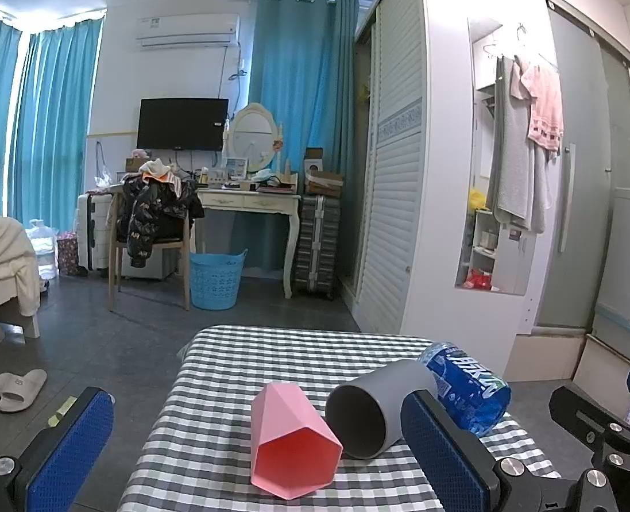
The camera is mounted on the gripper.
Query: Pick the farther one: the faceted pink cup at column 292, row 441 or the spot at pixel column 78, row 378.
Result: The spot at pixel column 78, row 378.
Query: How far is the spot at pixel column 527, row 303 from where the picture was taken? (Unit: m)
Result: 1.44 m.
Query: For this image, determine the depth of the spot at pixel column 206, row 134. (Unit: m)
Result: 2.60 m.
Query: The spot at pixel column 60, row 246 — depth? (Unit: m)
Result: 2.30 m.
Query: Which is at less depth: the spot at pixel column 166, row 342 or the spot at pixel column 243, row 284?
Result: The spot at pixel column 166, row 342.
Query: Please compute the straight-line distance between the faceted pink cup at column 292, row 441 and the spot at pixel column 60, row 246. (Unit: m)
Result: 2.90 m.
Query: Calculate the distance from the spot at pixel column 166, row 342 to the spot at pixel column 78, row 378. (Unit: m)
Result: 0.51 m.
Query: Where along the depth axis is the spot at pixel column 99, row 256, counting from the camera? (Unit: m)
Result: 2.35 m.
